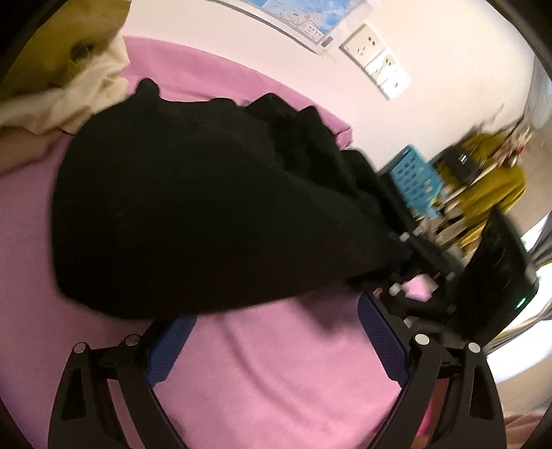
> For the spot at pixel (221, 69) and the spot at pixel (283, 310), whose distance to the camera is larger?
spot at pixel (221, 69)
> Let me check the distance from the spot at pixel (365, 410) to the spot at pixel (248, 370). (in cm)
12.9
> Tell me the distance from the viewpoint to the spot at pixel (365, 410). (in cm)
13.5
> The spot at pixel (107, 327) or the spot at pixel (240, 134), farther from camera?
spot at pixel (240, 134)
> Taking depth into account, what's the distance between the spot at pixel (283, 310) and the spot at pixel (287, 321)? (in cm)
0.9
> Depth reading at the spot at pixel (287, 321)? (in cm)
15.0
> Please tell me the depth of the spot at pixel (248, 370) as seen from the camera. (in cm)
11.1
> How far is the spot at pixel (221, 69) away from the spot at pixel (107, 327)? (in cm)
38.2
